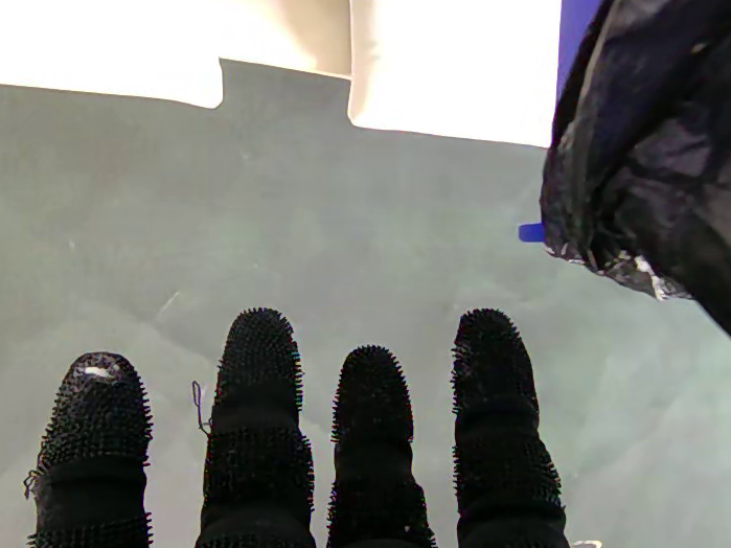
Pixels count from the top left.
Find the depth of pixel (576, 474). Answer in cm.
63.9 centimeters
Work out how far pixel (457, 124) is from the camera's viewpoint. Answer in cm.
59.2 centimeters
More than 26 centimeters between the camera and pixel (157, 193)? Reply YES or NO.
YES
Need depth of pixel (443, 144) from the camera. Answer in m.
0.589 meters
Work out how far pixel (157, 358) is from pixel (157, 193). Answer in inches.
5.1 inches
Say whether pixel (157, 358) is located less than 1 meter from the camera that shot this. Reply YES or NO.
YES
